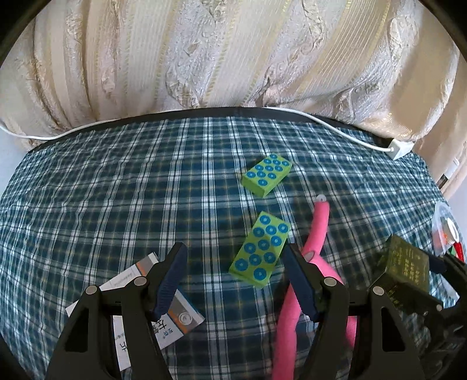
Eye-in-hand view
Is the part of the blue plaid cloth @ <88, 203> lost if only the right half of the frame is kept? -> Yes
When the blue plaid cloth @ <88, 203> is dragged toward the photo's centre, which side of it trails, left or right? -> Left
